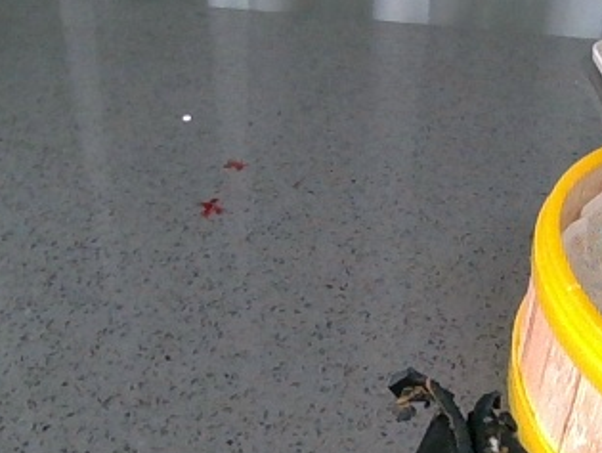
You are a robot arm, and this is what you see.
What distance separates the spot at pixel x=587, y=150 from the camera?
45.8 cm.

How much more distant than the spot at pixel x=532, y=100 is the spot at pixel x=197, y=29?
13.4 cm.

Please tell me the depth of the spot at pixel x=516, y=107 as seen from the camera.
52.4 cm.

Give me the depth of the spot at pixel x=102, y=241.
37.3 cm.

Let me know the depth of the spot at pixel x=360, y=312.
32.1 cm.

